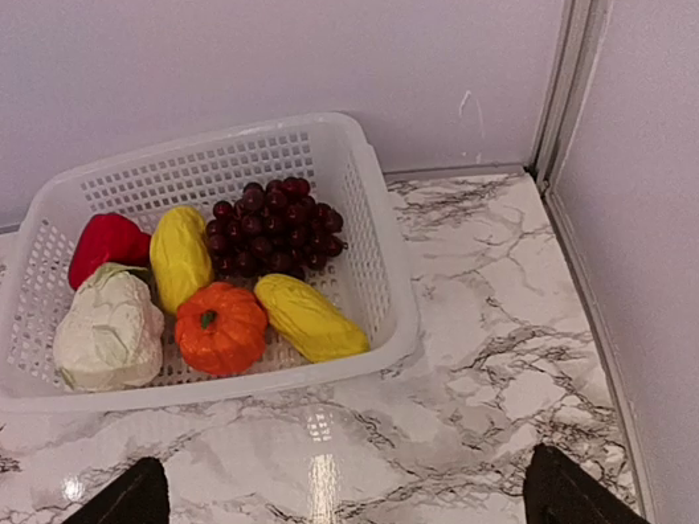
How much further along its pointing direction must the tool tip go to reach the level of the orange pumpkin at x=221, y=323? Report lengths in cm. About 23.1 cm
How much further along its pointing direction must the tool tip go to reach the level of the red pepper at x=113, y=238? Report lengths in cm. About 31.1 cm
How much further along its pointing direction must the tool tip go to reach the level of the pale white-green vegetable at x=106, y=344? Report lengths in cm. About 20.0 cm
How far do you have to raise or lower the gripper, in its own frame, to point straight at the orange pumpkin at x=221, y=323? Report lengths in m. Down 0.116 m
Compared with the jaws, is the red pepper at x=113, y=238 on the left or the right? Left
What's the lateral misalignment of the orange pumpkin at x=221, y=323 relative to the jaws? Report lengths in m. Left 0.092 m
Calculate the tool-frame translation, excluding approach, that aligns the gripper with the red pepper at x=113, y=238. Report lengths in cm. Left 21.7 cm; down 7.6 cm
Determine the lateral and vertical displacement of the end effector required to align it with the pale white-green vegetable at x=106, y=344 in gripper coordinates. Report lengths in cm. Left 18.3 cm; down 11.8 cm
